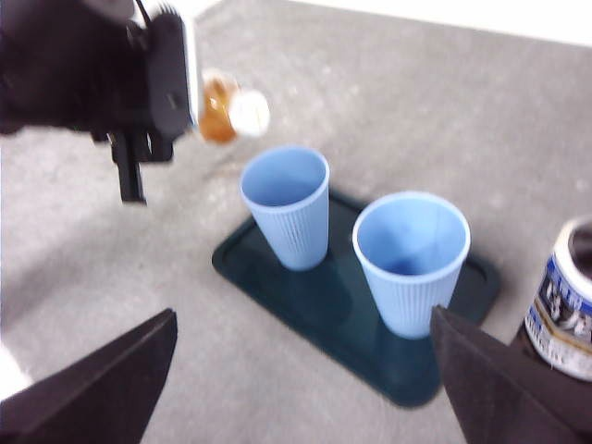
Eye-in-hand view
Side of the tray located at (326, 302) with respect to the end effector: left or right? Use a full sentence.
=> Aligning the TCP with the tray located at (326, 302) requires a shift to the right.
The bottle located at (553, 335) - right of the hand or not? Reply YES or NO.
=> YES
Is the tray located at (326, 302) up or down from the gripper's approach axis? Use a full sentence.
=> In the gripper's own frame, pointing straight at the tray located at (326, 302) requires the gripper to move down.
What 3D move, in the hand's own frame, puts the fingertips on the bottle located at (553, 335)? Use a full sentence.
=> In the gripper frame, the offset from the fingertips to the bottle located at (553, 335) is 13.6cm right, 6.9cm down and 8.6cm forward.
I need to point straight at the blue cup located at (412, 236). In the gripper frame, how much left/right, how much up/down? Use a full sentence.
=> To line the gripper up with the blue cup located at (412, 236) in its own frame, it should move 9.4cm right and 7.2cm down.
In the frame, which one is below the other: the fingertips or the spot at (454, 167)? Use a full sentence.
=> In the frame, the fingertips are below the spot at (454, 167).
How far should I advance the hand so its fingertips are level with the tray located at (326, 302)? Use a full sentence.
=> In the gripper's forward direction, the gap from the tips to the tray located at (326, 302) measures 24.7cm.
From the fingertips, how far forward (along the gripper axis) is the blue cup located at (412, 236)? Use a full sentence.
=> The approach-axis offset between the TCP and the blue cup located at (412, 236) is 22.9cm.
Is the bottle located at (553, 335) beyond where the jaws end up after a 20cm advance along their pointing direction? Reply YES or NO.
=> NO
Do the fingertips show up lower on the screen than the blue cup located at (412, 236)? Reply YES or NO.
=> YES.
